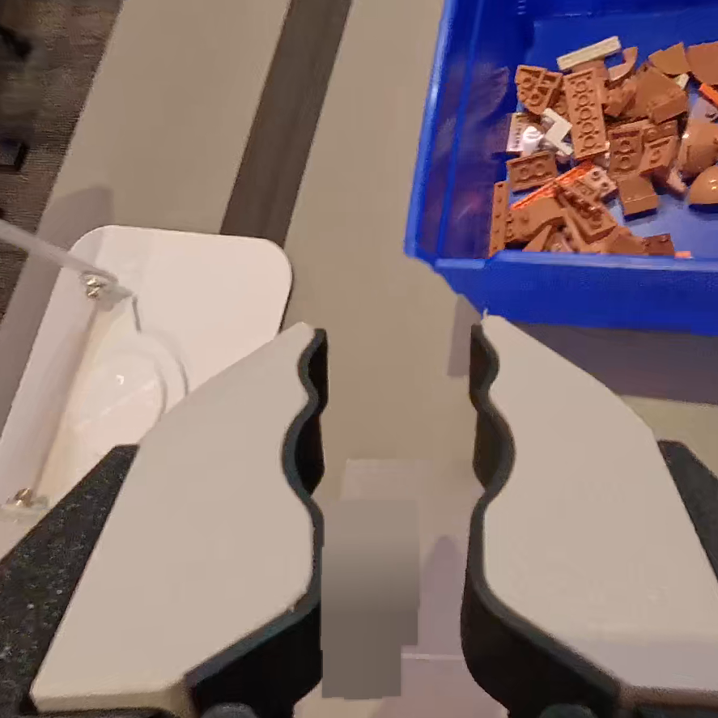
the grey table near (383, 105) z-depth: 40 cm
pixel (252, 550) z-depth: 8 cm
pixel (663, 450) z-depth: 9 cm
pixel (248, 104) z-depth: 44 cm
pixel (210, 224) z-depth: 42 cm
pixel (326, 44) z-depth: 43 cm
